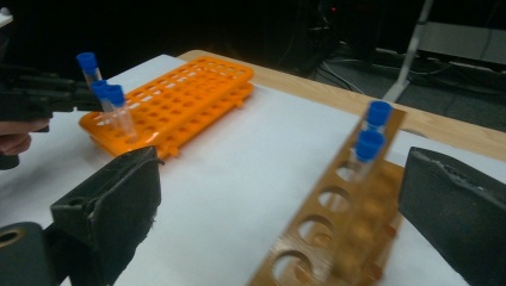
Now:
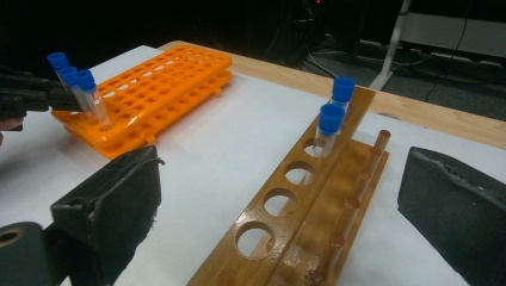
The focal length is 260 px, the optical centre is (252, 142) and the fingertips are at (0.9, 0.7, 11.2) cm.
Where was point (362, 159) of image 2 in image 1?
[390, 179]
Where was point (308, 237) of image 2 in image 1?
[338, 263]
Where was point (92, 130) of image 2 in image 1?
[118, 142]
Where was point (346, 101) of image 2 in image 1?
[381, 125]
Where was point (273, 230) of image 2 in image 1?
[310, 259]
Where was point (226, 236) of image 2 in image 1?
[262, 265]
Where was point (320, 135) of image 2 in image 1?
[355, 160]
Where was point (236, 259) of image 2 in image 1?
out of view
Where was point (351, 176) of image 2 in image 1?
[379, 197]
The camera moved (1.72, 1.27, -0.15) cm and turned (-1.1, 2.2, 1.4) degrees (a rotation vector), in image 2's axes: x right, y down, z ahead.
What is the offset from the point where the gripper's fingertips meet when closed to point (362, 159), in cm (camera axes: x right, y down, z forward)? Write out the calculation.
Same point in image 1: (390, 179)
Lens distortion: small
Corrected for the turn = (390, 179) rotated by (1.1, -2.2, -1.4) degrees = (378, 170)
Disparity in x = 378 − 362 = 16 px
Pixels from centre = 378 − 252 = 126 px
Depth = (focal length × move right − pixels from centre × move ahead) / disparity = (260 × 1.72 − 126 × (-0.15)) / 16 = (447.2 − (-18.9)) / 16 = 466.1 / 16 = 29.1 cm
Right of the camera = (x − centre x) × depth / focal length = (362 − 252) × 29.1 / 260 = 12.3 cm
Down from the camera = (y − centre y) × depth / focal length = (159 − 142) × 29.1 / 260 = 1.9 cm
Offset = (right, down, depth) − fingertips = (12.3, 1.9, 29.1) − (0.9, 0.7, 11.2) = (11.4, 1.2, 17.9) cm
Between the fingers? no
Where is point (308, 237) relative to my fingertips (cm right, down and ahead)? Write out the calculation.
Same point in image 1: (338, 263)
Lens distortion: small
Corrected for the turn = (338, 263) rotated by (1.1, -2.2, -1.4) degrees = (329, 254)
Disparity in x = 329 − 308 = 21 px
Pixels from centre = 329 − 252 = 77 px
Depth = (focal length × move right − pixels from centre × move ahead) / disparity = (260 × 1.72 − 77 × (-0.15)) / 21 = (447.2 − (-11.55)) / 21 = 458.75 / 21 = 21.8 cm
Right of the camera = (x − centre x) × depth / focal length = (308 − 252) × 21.8 / 260 = 4.7 cm
Down from the camera = (y − centre y) × depth / focal length = (237 − 142) × 21.8 / 260 = 8.0 cm
Offset = (right, down, depth) − fingertips = (4.7, 8.0, 21.8) − (0.9, 0.7, 11.2) = (3.8, 7.3, 10.6) cm
Between the fingers? no
